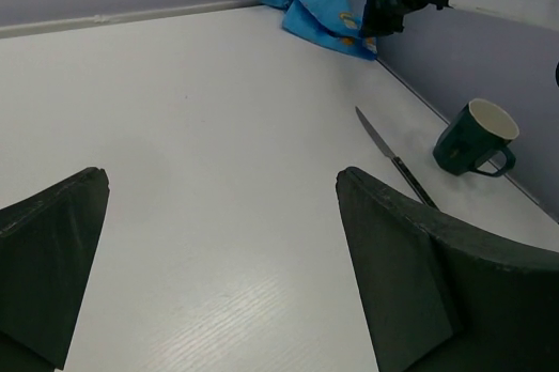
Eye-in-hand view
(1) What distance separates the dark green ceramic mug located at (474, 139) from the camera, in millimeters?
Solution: Maybe 626 mm.
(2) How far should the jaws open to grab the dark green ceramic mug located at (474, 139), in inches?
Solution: Somewhere near 4.2 in.
